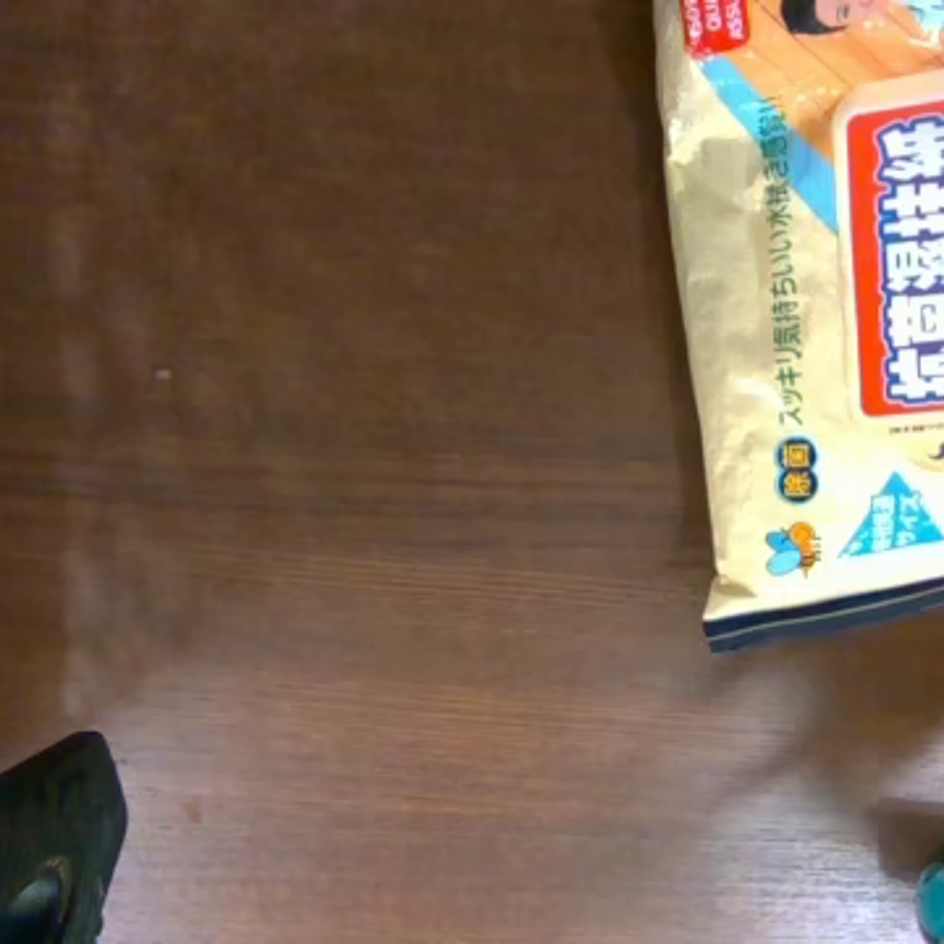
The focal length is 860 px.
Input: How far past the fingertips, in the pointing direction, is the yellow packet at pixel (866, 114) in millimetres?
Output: 177
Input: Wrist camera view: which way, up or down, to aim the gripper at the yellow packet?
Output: up
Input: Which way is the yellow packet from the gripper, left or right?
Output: right
